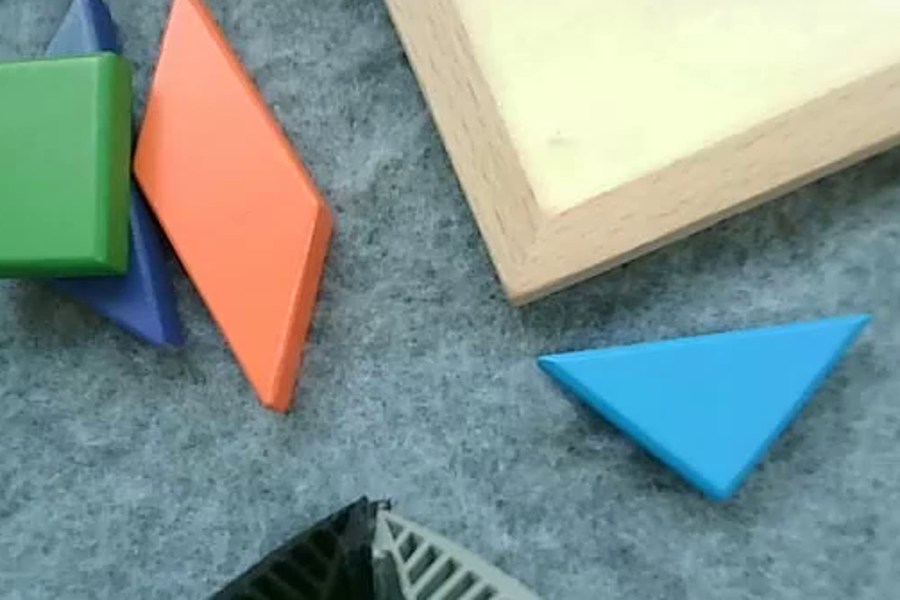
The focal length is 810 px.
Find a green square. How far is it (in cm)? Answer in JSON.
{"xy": [25, 165], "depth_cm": 12.7}
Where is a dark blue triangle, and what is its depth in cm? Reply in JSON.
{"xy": [140, 298], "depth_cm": 13.2}
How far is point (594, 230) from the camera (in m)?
0.120
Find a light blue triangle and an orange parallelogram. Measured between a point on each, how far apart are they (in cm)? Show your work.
Light blue triangle: at (713, 398), depth ≈ 11.2 cm
Orange parallelogram: at (229, 192), depth ≈ 12.9 cm
Offset across the image ≈ 7.8 cm
Depth offset = 12.9 − 11.2 = 1.7 cm
Total distance = √(offset across the image² + depth offset²) = √(7.8² + 1.7²) = 8.0 cm
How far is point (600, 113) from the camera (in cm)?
12.3
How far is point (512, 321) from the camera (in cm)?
12.7
